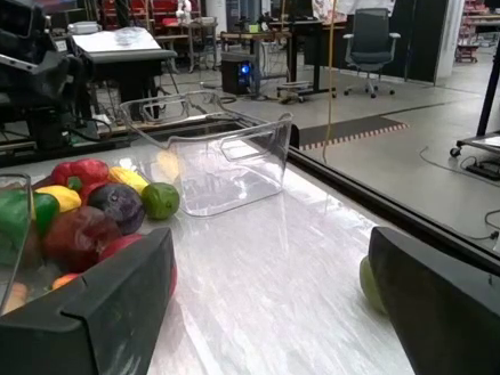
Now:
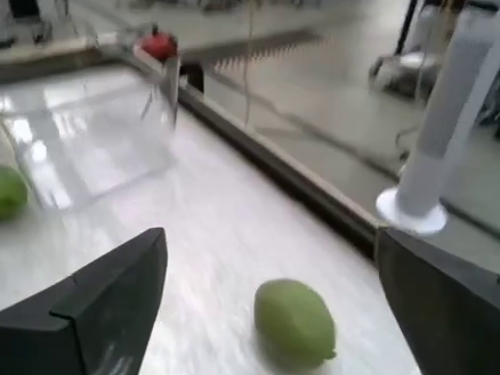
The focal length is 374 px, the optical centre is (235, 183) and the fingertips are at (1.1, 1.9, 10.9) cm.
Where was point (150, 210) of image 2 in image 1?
[266, 220]
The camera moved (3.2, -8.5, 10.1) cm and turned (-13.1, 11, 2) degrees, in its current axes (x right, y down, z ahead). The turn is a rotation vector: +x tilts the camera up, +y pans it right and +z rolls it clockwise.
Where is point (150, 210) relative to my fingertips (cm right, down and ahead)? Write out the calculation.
Same point in image 1: (266, 220)
Lens distortion: small
Without the rotation = (266, 220) rotated by (13.1, -11, -2) degrees = (193, 134)
Disparity in y = 134 - 210 = -76 px
Pixels from centre = 134 - 183 = -49 px
Depth = (focal length · move down - pixels from centre · move ahead) / disparity = (374 · (-8.5) - (-49) · 10.1) / (-76) = (-3179 - (-494.9)) / (-76) = -2684.1 / (-76) = 35.3 cm
Right of the camera = (x - centre x) · depth / focal length = (150 - 235) · 35.3 / 374 = -8.0 cm
Down from the camera = (y - centre y) · depth / focal length = (210 - 183) · 35.3 / 374 = 2.5 cm
Offset = (right, down, depth) - fingertips = (-8.0, 2.5, 35.3) - (1.1, 1.9, 10.9) = (-9.1, 0.6, 24.4) cm
If I closed now, would that point be between the fingertips? no
